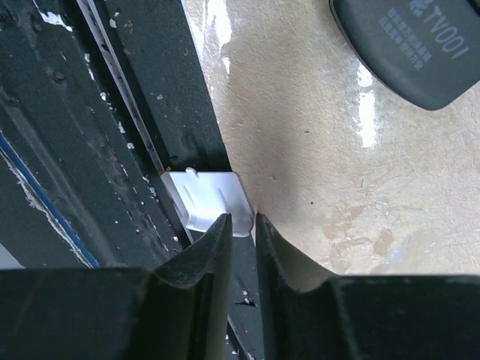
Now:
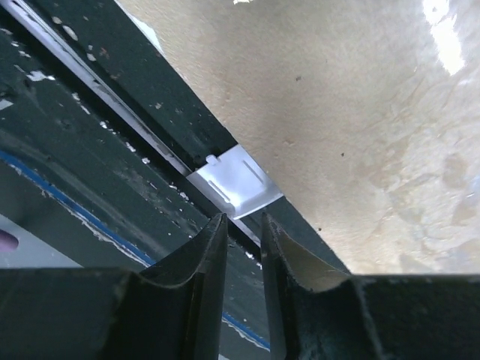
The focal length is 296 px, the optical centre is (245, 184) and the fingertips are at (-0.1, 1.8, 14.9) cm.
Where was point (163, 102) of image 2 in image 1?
[166, 96]
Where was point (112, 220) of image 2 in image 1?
[56, 189]
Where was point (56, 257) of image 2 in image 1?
out of view
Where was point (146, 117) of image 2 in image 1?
[142, 102]
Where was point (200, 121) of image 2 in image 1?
[195, 127]
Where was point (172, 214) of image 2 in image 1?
[130, 204]
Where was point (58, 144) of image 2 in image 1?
[35, 93]
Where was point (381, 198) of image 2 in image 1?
[324, 246]
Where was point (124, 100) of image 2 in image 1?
[126, 77]
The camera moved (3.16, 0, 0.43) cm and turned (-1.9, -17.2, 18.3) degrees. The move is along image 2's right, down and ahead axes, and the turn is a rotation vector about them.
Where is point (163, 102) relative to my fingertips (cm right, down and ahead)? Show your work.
Match in image 1: (166, 96)
Lens distortion: small
Corrected for the turn = (166, 96) rotated by (1.9, 17.2, -18.3) degrees = (231, 104)
Parallax in x = 231 - 163 = 68 px
Pixels from centre = 231 - 245 = -14 px
Depth = (focal length * move right - pixels from centre * move ahead) / parallax = (296 * 3.16 - (-14) * 0.43) / 68 = (935.36 - (-6.02)) / 68 = 941.38 / 68 = 13.8 cm
Right of the camera = (x - centre x) * depth / focal length = (163 - 245) * 13.8 / 296 = -3.8 cm
Down from the camera = (y - centre y) * depth / focal length = (102 - 184) * 13.8 / 296 = -3.8 cm
Offset = (right, down, depth) - fingertips = (-3.8, -3.8, 13.8) - (-0.1, 1.8, 14.9) = (-3.7, -5.6, -1.1) cm
Between the fingers? no
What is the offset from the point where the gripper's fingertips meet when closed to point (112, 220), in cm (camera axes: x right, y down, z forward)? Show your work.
Match in image 1: (56, 189)
Lens distortion: small
Corrected for the turn = (56, 189) rotated by (1.9, 17.2, -18.3) degrees = (171, 218)
Parallax in x = 171 - 112 = 59 px
Pixels from centre = 171 - 245 = -74 px
Depth = (focal length * move right - pixels from centre * move ahead) / parallax = (296 * 3.16 - (-74) * 0.43) / 59 = (935.36 - (-31.82)) / 59 = 967.18 / 59 = 16.4 cm
Right of the camera = (x - centre x) * depth / focal length = (112 - 245) * 16.4 / 296 = -7.4 cm
Down from the camera = (y - centre y) * depth / focal length = (220 - 184) * 16.4 / 296 = 2.0 cm
Offset = (right, down, depth) - fingertips = (-7.4, 2.0, 16.4) - (-0.1, 1.8, 14.9) = (-7.3, 0.2, 1.5) cm
Between the fingers? no
